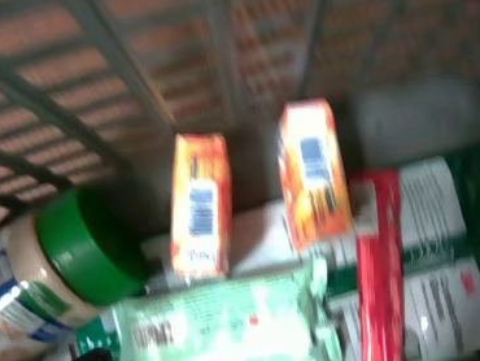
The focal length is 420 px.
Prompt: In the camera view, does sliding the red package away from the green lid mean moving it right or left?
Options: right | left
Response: right

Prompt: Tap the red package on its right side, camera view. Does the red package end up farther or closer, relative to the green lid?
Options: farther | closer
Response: closer

